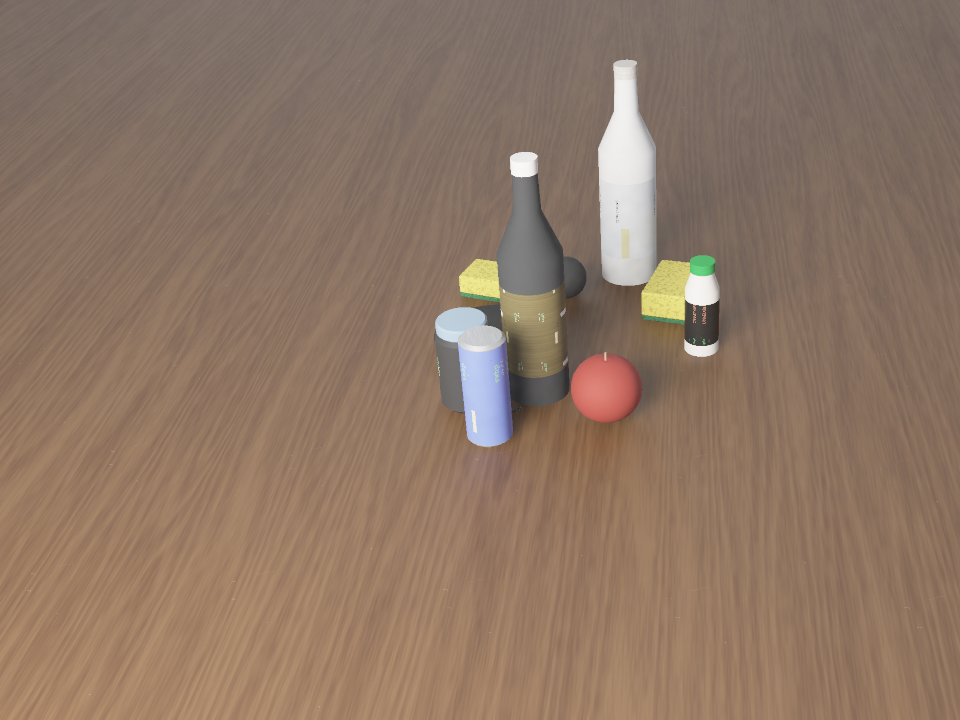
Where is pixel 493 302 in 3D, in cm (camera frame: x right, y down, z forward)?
(1.8, -7.8, 175.0)

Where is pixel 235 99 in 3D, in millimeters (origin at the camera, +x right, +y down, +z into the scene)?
(-485, -516, 2542)

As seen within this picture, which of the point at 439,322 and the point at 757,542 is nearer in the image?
the point at 757,542

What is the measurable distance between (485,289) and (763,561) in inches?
24.81

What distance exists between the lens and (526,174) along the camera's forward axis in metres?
1.394

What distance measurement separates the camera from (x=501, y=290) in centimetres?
146.9

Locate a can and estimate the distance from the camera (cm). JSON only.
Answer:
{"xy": [485, 385], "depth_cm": 141.1}

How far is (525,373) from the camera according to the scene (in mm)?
1503

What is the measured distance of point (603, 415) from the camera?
4.759ft

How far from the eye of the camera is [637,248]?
5.683 feet

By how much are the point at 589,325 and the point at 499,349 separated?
307 mm

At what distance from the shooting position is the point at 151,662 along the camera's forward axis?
3.950 feet

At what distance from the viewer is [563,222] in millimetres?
1947

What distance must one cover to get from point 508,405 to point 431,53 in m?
1.438

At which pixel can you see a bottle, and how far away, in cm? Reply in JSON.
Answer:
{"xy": [627, 187], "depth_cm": 168.5}

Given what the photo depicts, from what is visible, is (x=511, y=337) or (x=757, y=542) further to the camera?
(x=511, y=337)

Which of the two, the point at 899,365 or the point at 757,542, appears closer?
the point at 757,542

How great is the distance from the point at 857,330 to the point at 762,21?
129.1 cm

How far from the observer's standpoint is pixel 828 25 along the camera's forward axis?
104.36 inches
